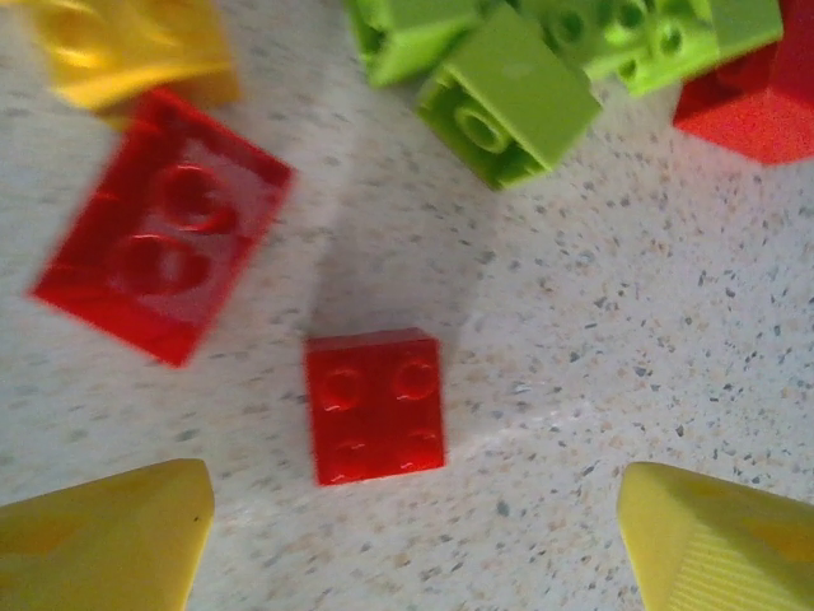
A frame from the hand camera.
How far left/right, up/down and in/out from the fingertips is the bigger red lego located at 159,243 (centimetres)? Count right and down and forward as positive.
-5.1, -3.9, 2.5
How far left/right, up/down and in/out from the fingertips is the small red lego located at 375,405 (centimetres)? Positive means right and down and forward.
-0.9, -0.3, 2.0
